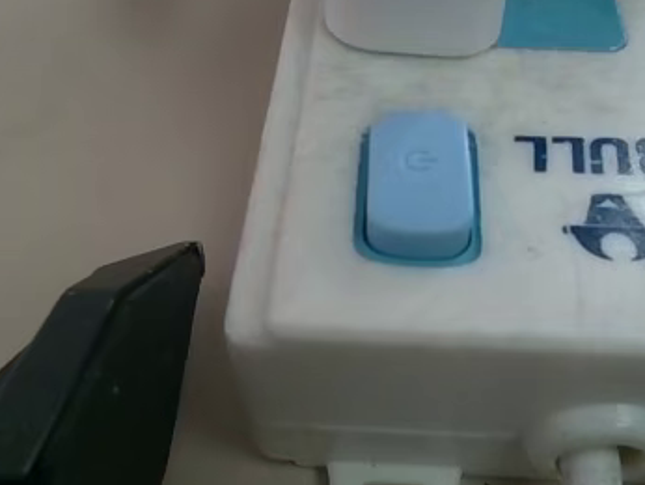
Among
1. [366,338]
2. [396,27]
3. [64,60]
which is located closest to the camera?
[366,338]

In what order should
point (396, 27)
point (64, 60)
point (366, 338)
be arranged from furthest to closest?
point (64, 60) → point (396, 27) → point (366, 338)

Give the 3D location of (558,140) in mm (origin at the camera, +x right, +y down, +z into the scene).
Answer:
(27, -12, 84)

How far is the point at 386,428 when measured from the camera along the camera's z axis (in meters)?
0.084

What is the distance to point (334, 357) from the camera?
0.073 metres

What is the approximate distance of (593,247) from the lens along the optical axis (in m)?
0.074

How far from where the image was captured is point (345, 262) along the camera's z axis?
7.5cm

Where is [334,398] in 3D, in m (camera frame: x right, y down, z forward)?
(0.001, 0.017, 0.080)

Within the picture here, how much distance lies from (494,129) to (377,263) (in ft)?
0.078

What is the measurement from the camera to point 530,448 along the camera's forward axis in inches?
3.22

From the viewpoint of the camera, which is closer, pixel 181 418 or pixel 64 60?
pixel 181 418

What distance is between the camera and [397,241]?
0.244 ft

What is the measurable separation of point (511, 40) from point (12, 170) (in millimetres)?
80

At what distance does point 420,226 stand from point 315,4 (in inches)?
1.74

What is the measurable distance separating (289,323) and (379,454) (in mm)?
26

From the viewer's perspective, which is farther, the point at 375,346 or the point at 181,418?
the point at 181,418

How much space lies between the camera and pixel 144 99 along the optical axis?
0.129 m

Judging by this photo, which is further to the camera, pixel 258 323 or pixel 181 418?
pixel 181 418

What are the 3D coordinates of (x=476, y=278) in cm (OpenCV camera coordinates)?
(1.5, 0.4, 7.3)

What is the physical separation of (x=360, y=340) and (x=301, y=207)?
0.056 feet

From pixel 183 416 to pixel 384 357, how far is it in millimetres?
36

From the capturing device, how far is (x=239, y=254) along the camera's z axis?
0.078 metres

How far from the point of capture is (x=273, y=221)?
0.080 m
